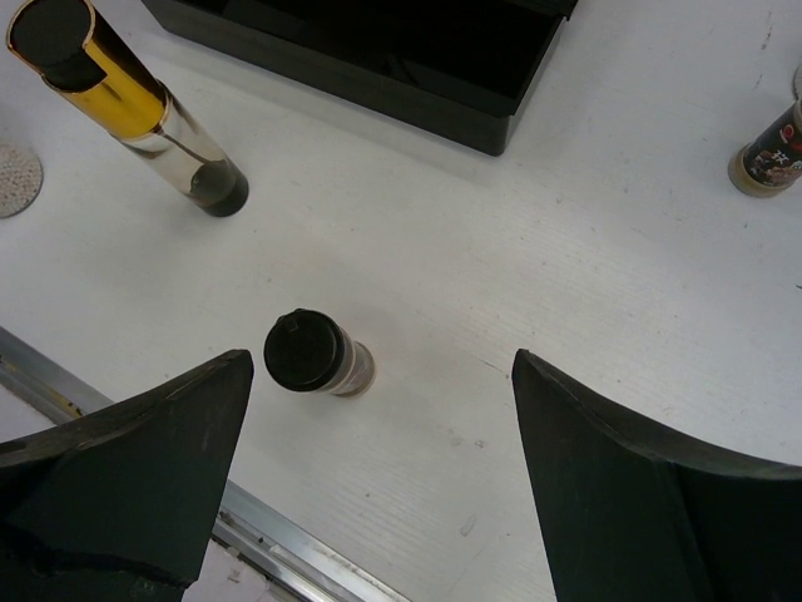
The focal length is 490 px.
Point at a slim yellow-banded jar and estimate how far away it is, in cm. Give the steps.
Location: (127, 107)
Opposite edges: (108, 132), (157, 79)
Size in the image = sqrt((157 - 108)^2 + (132 - 79)^2) = 72 px
Actual size: about 3.8 cm
Depth = focal length * actual size / size in the image = 490 * 3.8 / 72 = 25.9 cm
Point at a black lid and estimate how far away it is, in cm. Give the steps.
Location: (307, 353)
Opposite edges: (286, 387), (322, 314)
Size in the image = sqrt((322 - 286)^2 + (387 - 314)^2) = 81 px
Actual size: about 4.0 cm
Depth = focal length * actual size / size in the image = 490 * 4.0 / 81 = 24.2 cm
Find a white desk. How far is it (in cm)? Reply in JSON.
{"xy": [602, 276], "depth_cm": 33.7}
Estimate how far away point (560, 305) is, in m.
0.336
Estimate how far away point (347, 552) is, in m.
0.318
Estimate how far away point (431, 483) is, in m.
0.321
